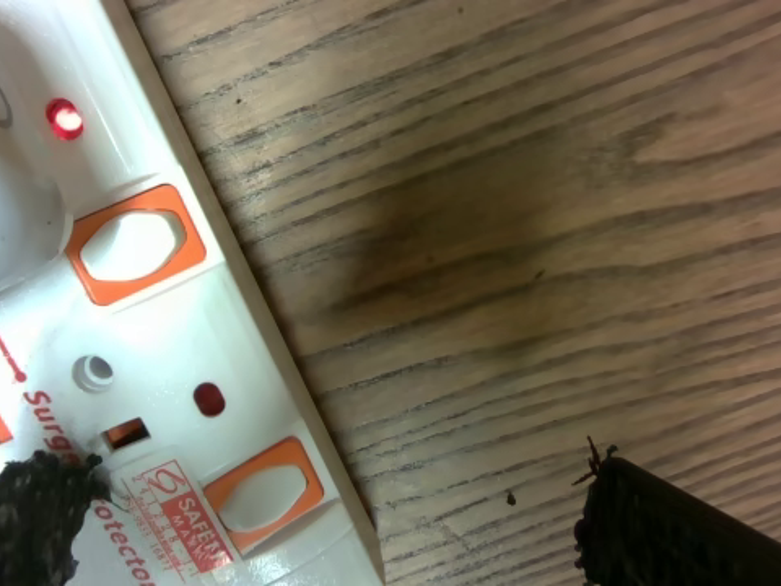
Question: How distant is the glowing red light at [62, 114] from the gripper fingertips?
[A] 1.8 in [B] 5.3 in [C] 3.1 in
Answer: C

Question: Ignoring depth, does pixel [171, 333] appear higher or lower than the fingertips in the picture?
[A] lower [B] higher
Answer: B

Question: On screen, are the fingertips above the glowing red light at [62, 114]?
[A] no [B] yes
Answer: A

